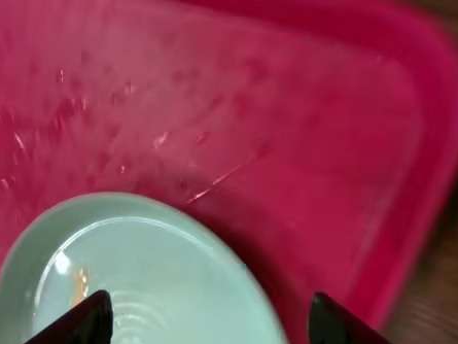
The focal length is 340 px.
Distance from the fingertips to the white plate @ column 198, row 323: 8.5 cm.
